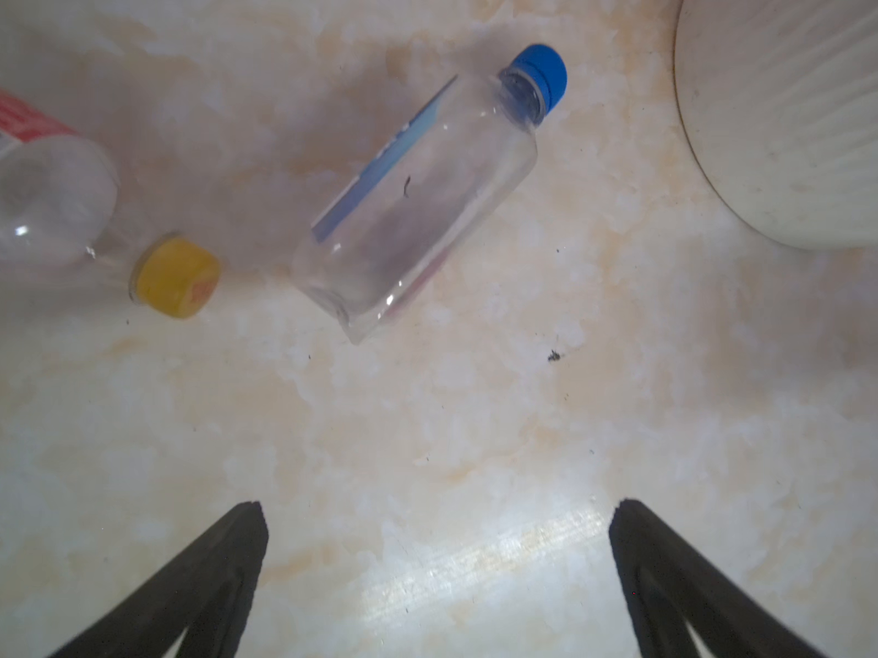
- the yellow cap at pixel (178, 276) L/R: Left.
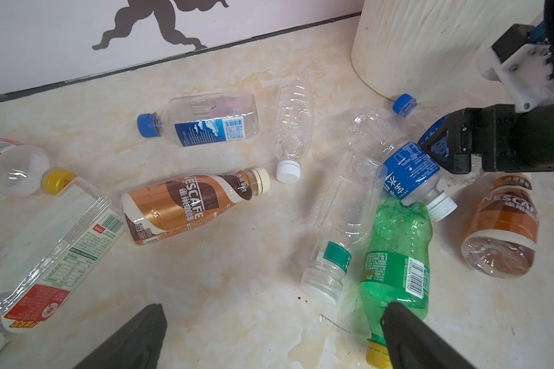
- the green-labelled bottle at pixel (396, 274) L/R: Right.
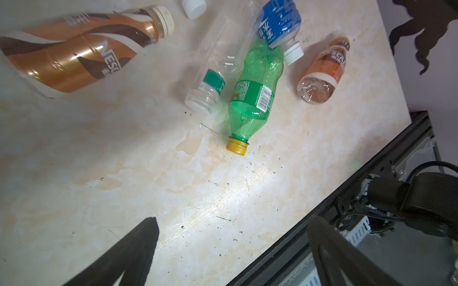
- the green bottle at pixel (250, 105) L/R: Right.
